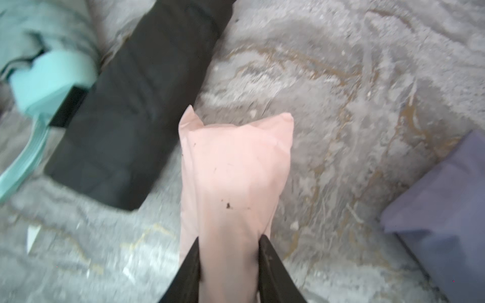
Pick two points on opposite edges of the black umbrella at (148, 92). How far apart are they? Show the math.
Physical size ≈ 5.7 cm
Opposite edges: (104, 67), (183, 111)
Apparent size = √((183 − 104)² + (111 − 67)²) = 90 px
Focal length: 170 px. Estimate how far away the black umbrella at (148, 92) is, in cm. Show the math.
Distance from the camera = focal length × physical size / apparent size = 170 × 5.7 / 90 = 10.8 cm
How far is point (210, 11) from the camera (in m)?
0.117
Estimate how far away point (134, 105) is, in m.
0.104
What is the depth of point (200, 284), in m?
0.078
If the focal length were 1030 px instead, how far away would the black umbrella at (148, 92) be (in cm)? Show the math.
Distance from the camera = focal length × physical size / apparent size = 1030 × 5.7 / 90 = 65.2 cm
